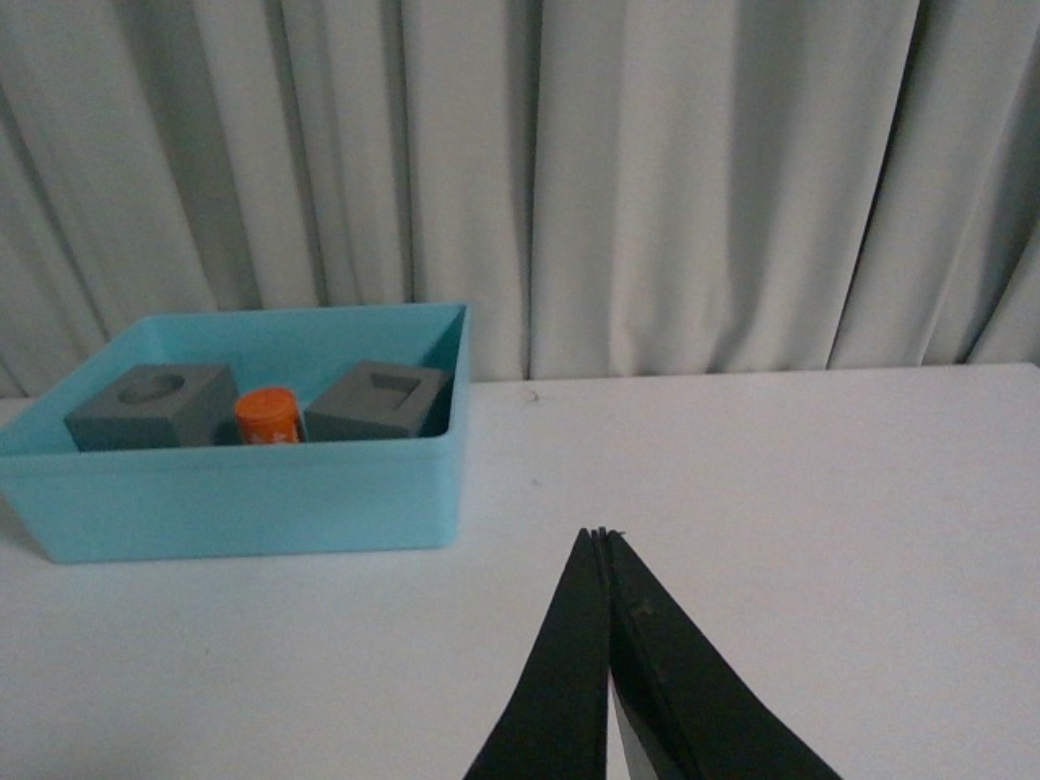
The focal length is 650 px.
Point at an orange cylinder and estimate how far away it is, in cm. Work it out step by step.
Position in the image: (265, 413)
Edge pixels: (236, 415), (298, 415)
Size in pixels = 298 − 236 = 62 px
Real size ≈ 4.5 cm
Distance = focal length × real size / size in pixels = 650 × 4.5 / 62 = 47.2 cm
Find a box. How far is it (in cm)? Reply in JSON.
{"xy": [327, 496], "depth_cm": 44.3}
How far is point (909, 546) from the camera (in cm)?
47.1
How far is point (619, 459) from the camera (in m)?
0.571
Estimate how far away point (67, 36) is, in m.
0.497
